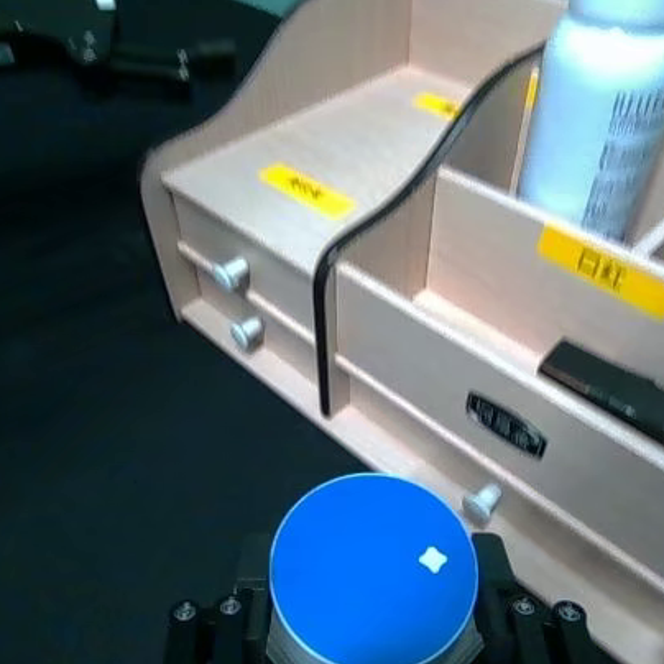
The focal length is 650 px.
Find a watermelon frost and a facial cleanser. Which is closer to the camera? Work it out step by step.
Watermelon frost: at (372, 571), depth ≈ 14.5 cm
Facial cleanser: at (618, 106), depth ≈ 19.8 cm
Compare the depths: 14.5 < 19.8
Closer to the camera: watermelon frost
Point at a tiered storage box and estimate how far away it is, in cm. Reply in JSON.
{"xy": [316, 145], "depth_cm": 30.8}
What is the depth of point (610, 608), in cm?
22.6
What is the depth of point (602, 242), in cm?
21.5
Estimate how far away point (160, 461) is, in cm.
28.2
